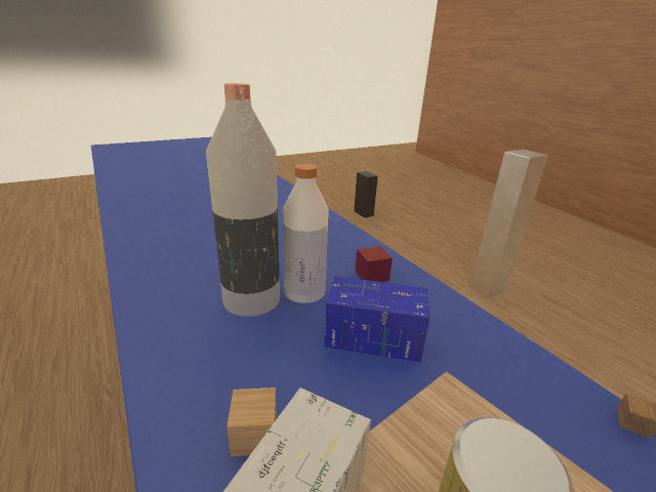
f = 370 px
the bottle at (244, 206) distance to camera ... 46.2 centimetres
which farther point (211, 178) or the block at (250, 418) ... point (211, 178)
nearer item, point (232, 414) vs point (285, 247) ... point (232, 414)
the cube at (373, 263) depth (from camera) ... 61.3 centimetres
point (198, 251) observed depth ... 70.9 centimetres
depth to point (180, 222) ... 82.3 centimetres
